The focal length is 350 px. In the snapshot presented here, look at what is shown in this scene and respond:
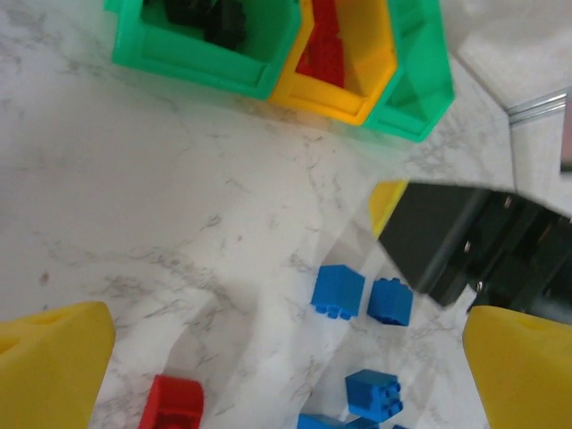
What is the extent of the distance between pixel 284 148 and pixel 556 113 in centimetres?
72.6

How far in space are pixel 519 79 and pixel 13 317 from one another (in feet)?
2.831

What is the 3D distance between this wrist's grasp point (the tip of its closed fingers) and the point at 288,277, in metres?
0.219

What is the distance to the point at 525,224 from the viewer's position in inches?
5.79

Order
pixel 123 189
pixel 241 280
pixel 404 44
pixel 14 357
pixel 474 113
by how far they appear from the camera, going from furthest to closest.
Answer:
pixel 474 113 → pixel 404 44 → pixel 241 280 → pixel 123 189 → pixel 14 357

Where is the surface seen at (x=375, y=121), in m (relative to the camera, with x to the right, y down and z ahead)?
(0.097, -0.098, 0.372)

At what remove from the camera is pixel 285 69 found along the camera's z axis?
279 mm

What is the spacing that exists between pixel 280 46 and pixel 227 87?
1.98 inches

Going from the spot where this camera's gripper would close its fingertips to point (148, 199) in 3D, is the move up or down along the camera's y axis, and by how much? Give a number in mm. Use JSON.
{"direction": "up", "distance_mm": 39}

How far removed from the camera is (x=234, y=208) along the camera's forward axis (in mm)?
290

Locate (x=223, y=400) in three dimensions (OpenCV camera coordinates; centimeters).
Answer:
(-4.5, 13.9, 25.6)

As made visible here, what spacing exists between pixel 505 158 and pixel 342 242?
1.784ft

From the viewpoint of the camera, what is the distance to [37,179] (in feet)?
0.679

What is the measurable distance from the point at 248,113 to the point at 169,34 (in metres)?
0.103

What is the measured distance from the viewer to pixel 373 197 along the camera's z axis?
205mm

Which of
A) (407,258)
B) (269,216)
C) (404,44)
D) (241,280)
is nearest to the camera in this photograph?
(407,258)

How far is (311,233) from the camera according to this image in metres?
0.339

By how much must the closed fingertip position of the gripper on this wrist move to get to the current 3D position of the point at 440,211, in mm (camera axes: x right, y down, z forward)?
(72, -30, 69)

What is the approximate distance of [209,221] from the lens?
274 mm

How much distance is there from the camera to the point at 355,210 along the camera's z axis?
38.5 cm

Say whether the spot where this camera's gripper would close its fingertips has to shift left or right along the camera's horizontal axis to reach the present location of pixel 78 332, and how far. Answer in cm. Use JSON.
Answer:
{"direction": "left", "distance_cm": 4.9}

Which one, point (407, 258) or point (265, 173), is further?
point (265, 173)

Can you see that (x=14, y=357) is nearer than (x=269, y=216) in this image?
Yes

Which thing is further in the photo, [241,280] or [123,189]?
[241,280]

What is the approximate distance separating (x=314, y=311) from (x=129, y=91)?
9.40 inches

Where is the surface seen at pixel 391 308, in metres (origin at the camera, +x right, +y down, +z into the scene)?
(0.108, 0.097, 0.352)

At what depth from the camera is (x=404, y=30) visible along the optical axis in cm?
45.5
